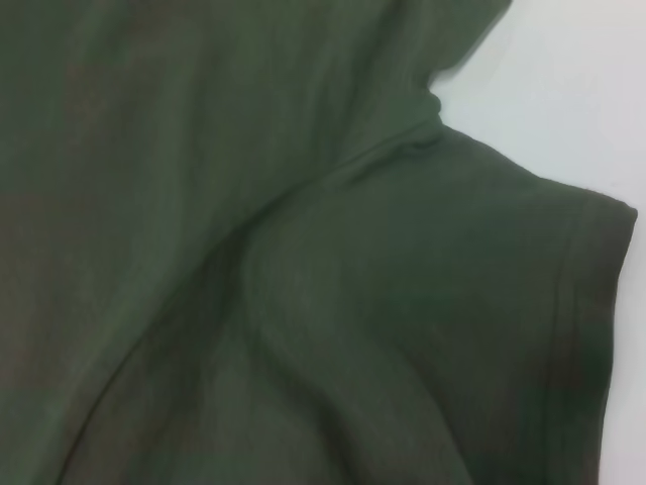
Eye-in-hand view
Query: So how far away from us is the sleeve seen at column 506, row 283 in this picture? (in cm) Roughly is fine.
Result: 22 centimeters
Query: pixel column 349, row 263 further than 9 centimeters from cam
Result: yes
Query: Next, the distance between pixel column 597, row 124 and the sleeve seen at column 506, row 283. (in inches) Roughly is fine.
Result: 3 inches
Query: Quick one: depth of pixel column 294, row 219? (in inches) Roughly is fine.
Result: 9 inches
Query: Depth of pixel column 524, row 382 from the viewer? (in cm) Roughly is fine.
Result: 21 centimeters
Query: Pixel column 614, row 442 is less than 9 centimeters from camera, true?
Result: no
